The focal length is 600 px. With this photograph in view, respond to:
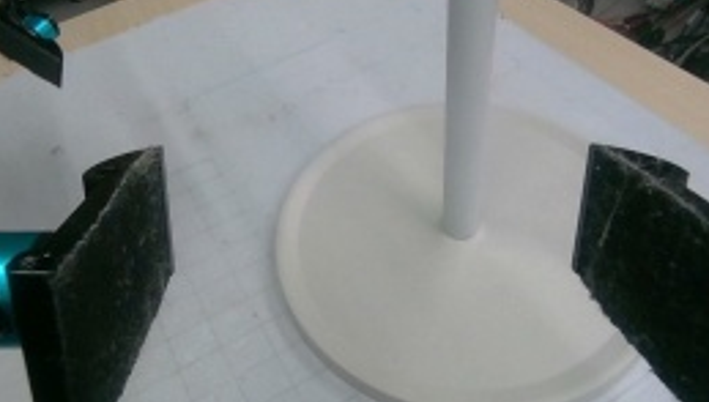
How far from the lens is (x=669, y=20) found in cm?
144.2

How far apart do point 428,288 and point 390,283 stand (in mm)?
20

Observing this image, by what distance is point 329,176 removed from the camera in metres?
0.370

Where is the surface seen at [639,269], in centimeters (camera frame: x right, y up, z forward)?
(4.1, -1.0, 9.1)

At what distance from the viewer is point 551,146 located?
36.9cm

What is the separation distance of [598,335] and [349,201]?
0.485ft

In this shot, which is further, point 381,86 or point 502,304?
point 381,86

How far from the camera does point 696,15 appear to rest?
144.2 cm

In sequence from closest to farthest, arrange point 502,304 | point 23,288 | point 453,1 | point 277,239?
point 23,288 < point 453,1 < point 502,304 < point 277,239

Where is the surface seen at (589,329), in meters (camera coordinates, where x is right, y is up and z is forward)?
(0.109, -0.060, 0.292)

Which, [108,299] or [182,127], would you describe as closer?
[108,299]

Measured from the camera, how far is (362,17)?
50.2 centimetres

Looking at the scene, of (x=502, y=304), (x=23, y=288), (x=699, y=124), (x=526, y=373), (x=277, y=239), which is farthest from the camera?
(x=699, y=124)

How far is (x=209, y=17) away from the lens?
0.526 m

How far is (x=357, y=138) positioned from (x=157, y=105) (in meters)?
0.169

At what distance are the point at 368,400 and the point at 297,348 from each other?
0.045 meters

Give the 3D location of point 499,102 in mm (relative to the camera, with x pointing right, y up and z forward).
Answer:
(99, 69, 415)

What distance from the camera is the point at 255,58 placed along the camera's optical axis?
47.6 centimetres

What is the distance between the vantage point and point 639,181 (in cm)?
8.9

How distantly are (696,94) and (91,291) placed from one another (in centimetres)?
44.4

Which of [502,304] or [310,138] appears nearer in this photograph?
[502,304]

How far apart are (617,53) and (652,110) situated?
7.6 cm

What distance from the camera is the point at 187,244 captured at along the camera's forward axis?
14.08 inches
